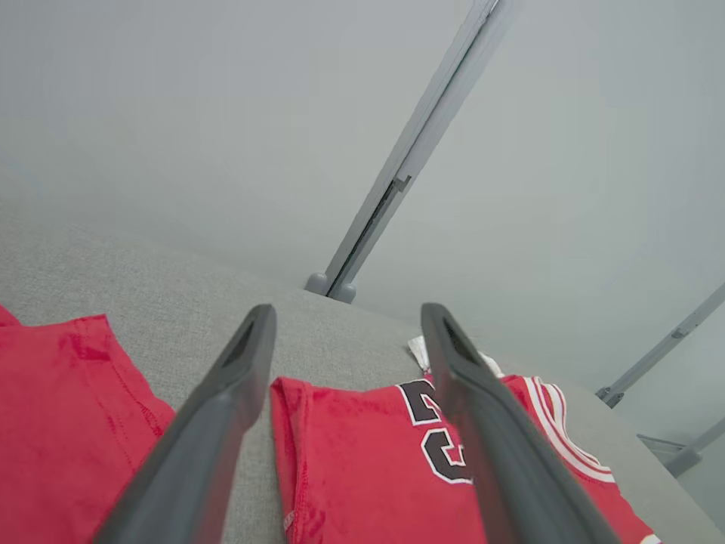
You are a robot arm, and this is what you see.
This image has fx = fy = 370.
The distance from the camera to the point at 83,299 is twenty-seven centimetres.
In the comparison between the point at 610,65 and the point at 705,275, the closer to the camera is the point at 610,65.
A string stretched from the point at 684,114 to the point at 83,299 would measure one hundred three centimetres.
